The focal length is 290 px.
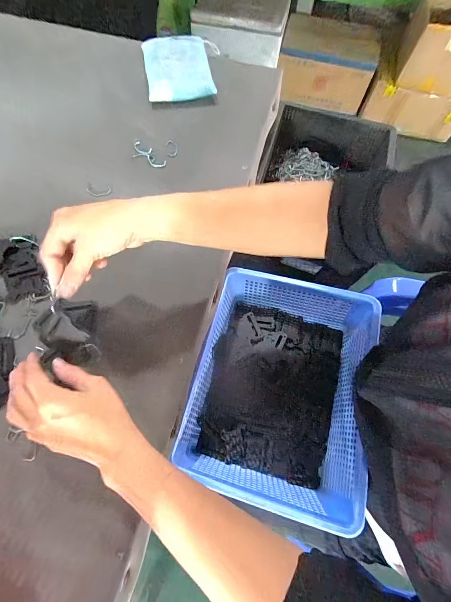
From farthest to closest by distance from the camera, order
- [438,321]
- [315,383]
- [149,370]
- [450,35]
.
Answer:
[450,35], [315,383], [149,370], [438,321]

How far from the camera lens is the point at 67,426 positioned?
0.25m

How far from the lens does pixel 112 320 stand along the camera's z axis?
0.38 meters

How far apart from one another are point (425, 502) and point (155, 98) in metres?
0.65

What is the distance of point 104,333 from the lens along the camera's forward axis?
370mm

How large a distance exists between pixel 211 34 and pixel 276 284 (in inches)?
56.92

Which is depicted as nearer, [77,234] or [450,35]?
[77,234]

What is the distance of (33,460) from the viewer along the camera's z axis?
1.027ft

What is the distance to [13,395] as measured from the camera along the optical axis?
27.5cm

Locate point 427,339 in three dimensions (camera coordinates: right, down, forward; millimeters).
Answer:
(149, 29, 219)

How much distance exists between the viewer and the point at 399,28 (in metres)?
1.42

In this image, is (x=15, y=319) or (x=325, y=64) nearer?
(x=15, y=319)

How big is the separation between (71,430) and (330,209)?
0.32m

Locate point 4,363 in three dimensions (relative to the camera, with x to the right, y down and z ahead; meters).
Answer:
(-0.266, 0.076, 0.349)

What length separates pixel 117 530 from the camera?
294 millimetres

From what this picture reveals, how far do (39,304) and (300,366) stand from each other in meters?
0.39

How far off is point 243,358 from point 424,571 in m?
0.32

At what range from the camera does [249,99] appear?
60.1cm

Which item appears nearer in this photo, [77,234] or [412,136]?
[77,234]

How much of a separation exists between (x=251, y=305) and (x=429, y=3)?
1885 mm

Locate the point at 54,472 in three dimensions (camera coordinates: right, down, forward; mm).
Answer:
(-185, 186, 310)

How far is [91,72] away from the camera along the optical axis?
0.62 m

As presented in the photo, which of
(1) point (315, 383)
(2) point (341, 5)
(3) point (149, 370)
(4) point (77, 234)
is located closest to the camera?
(4) point (77, 234)
